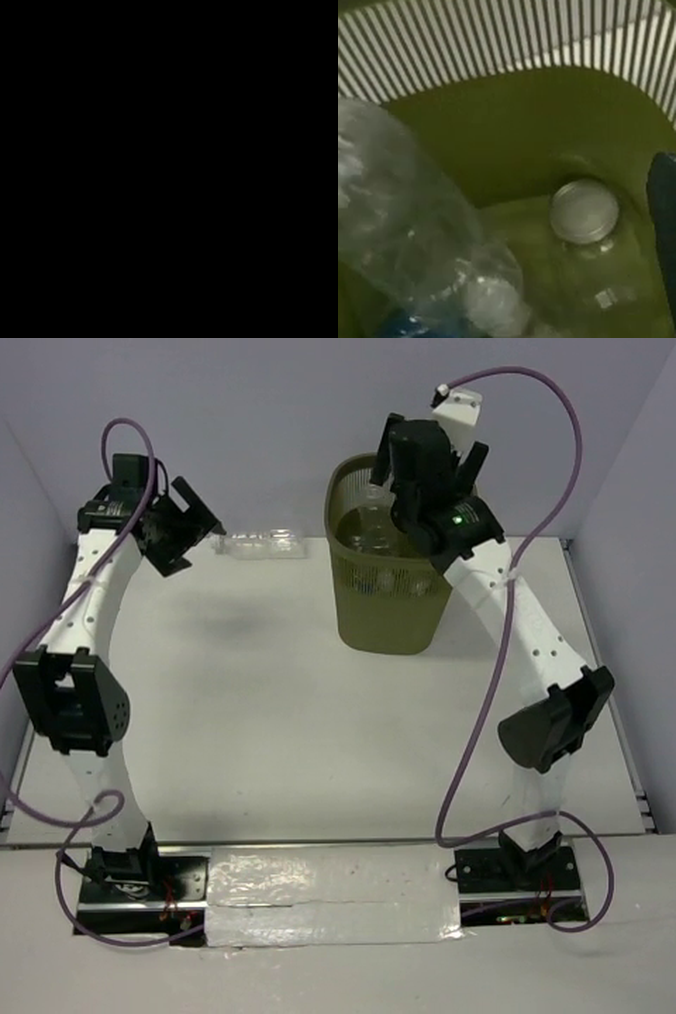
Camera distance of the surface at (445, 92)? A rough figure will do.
15 inches
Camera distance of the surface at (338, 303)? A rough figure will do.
16 inches
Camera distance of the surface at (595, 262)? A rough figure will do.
21 inches
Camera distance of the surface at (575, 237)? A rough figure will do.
20 inches
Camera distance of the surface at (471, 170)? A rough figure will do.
19 inches
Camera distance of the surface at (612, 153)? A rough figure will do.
18 inches
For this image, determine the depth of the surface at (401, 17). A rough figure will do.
12 inches
